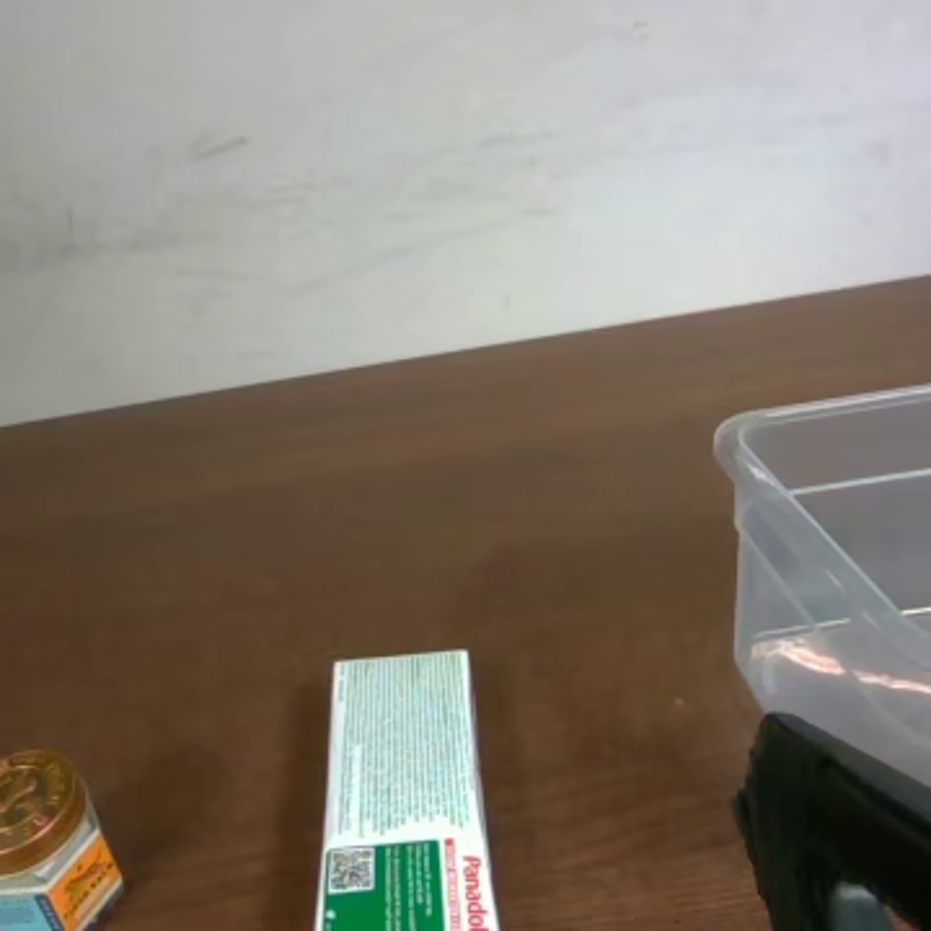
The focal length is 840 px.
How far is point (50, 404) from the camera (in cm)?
63.4
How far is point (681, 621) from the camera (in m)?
0.35
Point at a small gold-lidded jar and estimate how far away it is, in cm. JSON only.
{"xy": [24, 828], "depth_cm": 24.1}
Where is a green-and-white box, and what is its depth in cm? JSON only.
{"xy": [404, 839], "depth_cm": 24.8}
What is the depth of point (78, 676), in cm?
37.5
